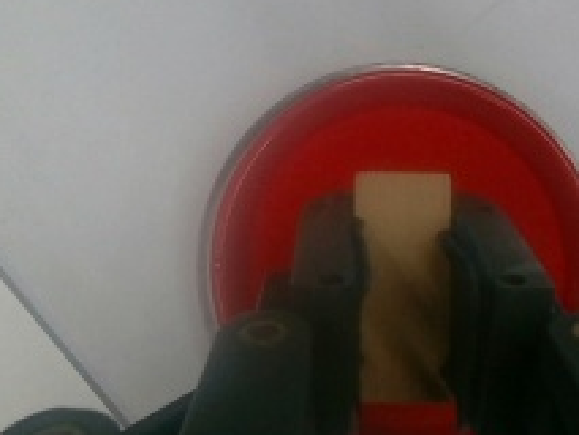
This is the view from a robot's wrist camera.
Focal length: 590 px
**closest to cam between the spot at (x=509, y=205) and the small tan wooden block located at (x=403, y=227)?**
The small tan wooden block located at (x=403, y=227)

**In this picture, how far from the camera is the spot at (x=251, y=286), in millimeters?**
112 mm

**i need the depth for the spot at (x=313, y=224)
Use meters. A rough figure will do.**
0.09 m

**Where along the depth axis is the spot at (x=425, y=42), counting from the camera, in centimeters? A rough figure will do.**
13 cm

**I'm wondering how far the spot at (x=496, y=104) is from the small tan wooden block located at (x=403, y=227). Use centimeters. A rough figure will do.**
4 cm

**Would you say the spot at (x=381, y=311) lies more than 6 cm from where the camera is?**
Yes

